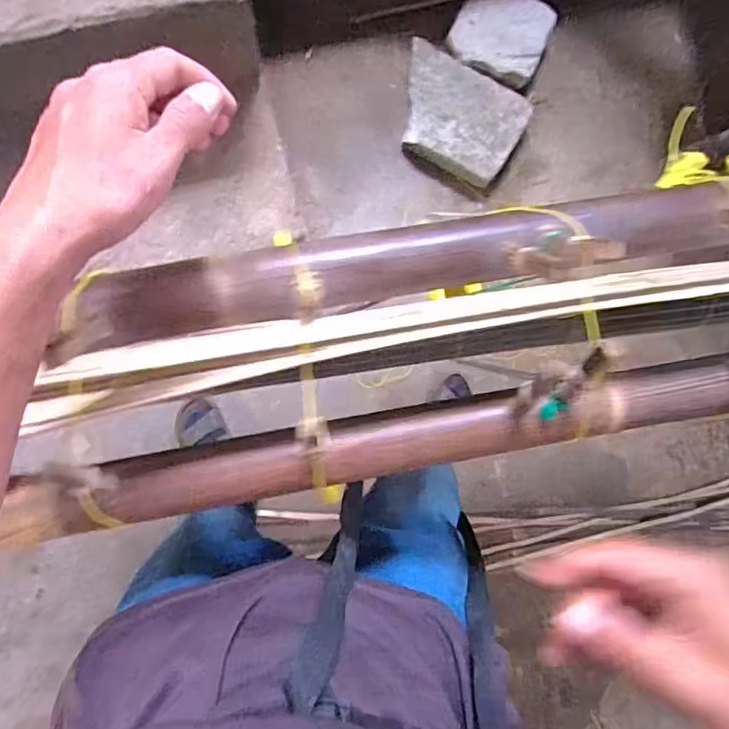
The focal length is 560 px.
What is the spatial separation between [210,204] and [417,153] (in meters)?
0.483

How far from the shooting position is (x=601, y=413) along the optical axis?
42.7 cm

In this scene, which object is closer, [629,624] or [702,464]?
[629,624]

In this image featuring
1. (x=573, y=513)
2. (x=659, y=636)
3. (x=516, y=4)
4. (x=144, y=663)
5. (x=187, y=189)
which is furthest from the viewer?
(x=573, y=513)

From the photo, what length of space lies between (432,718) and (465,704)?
0.039 m

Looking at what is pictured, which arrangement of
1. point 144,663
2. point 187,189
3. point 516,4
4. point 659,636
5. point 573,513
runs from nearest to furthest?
point 659,636 → point 144,663 → point 187,189 → point 516,4 → point 573,513

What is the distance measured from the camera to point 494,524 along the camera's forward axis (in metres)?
1.329

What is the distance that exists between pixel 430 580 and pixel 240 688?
235 millimetres

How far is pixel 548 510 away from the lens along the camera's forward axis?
129.1 centimetres

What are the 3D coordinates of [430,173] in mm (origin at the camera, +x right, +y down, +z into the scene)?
(144, -418, 1222)

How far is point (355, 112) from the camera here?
122.3 centimetres

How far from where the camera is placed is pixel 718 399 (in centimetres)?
44.5

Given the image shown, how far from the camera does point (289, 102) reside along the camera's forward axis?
1.190 meters

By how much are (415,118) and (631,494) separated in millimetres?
1015

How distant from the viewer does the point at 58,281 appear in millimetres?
248

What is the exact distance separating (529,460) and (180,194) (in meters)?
0.940

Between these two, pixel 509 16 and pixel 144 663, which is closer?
pixel 144 663

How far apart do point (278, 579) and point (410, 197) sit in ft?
3.226

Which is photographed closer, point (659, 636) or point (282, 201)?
point (659, 636)

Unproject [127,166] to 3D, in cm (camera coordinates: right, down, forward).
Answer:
(-10.7, -9.0, 25.3)

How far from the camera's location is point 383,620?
416 millimetres

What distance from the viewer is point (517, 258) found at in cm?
39.8

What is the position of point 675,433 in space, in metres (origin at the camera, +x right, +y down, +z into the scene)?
(0.754, 0.166, 1.363)
